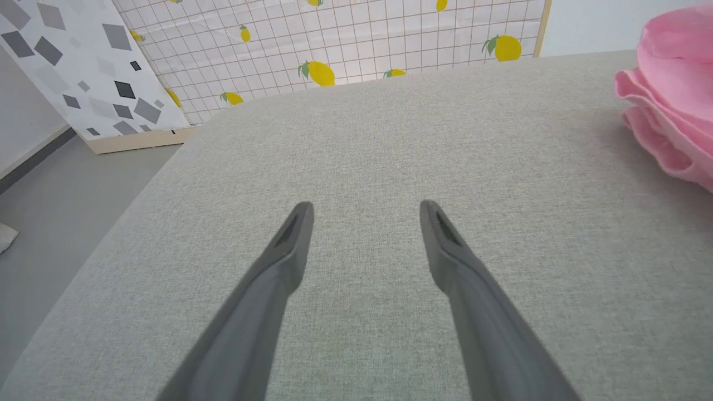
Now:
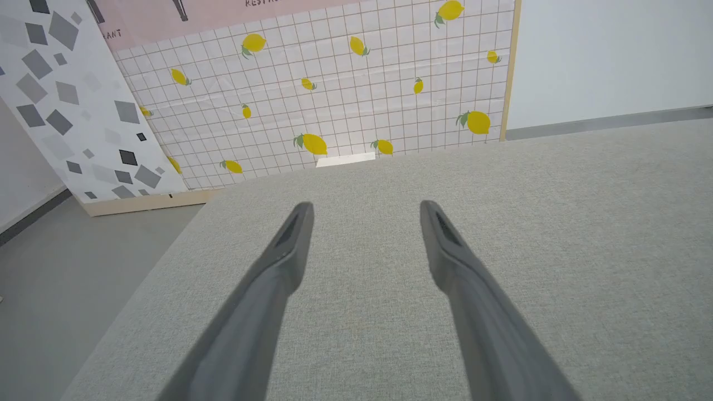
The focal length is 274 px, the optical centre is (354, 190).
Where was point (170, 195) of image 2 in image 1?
[173, 131]
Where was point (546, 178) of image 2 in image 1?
[599, 90]
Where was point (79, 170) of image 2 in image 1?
[77, 105]
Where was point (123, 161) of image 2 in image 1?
[121, 94]
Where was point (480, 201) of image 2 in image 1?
[517, 114]
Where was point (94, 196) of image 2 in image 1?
[97, 132]
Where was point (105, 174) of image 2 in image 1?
[103, 108]
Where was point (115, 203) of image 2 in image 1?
[118, 140]
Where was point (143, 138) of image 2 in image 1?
[138, 67]
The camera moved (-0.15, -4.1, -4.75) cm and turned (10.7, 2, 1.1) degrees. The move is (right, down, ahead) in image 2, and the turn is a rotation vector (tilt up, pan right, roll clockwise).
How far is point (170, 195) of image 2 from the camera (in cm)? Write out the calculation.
Match in image 1: (173, 131)
Lens distortion: small
Without the rotation = (173, 131) rotated by (-10.7, -2, -1.1) degrees = (162, 186)
Shift in y = 186 - 195 = -9 px, too small to triangulate
Depth ≈ 114.6 cm
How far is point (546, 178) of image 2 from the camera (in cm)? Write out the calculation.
Match in image 1: (599, 90)
Lens distortion: too large to triangulate
Depth ≈ 35.2 cm
